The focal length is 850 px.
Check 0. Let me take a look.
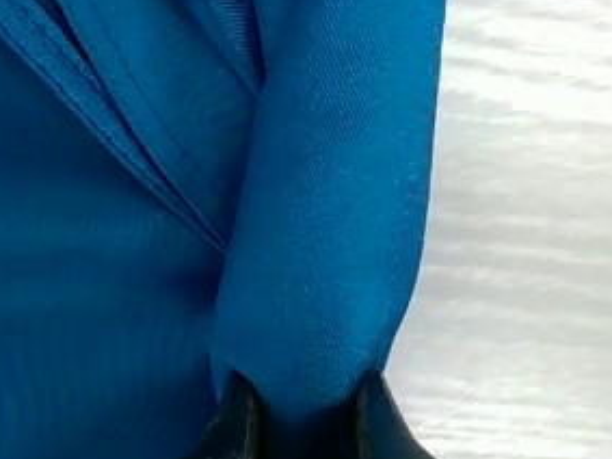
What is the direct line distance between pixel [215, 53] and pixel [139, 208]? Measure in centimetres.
3.0 cm.
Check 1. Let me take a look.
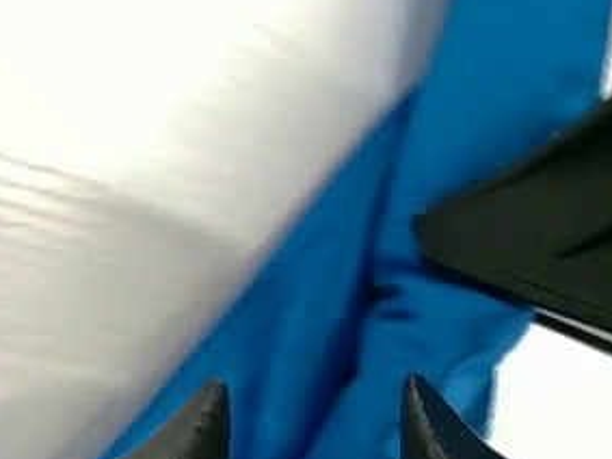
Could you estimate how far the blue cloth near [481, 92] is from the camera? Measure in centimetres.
19.8 cm.
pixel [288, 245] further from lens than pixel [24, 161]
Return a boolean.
True
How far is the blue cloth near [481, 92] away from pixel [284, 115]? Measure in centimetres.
4.6 cm.
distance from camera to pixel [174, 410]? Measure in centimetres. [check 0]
14.9 cm.
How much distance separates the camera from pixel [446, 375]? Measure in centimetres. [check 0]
15.8 cm.
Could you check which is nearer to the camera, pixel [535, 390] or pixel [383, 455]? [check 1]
Pixel [383, 455].
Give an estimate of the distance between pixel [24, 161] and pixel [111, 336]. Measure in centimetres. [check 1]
3.8 cm.
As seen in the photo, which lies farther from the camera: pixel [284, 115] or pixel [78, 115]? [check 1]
Pixel [284, 115].
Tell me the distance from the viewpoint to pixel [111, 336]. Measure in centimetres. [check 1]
17.1 cm.
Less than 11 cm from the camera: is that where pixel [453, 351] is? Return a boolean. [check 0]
False
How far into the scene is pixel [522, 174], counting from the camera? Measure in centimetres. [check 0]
15.6 cm.
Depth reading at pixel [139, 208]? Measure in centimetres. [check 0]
14.9 cm.
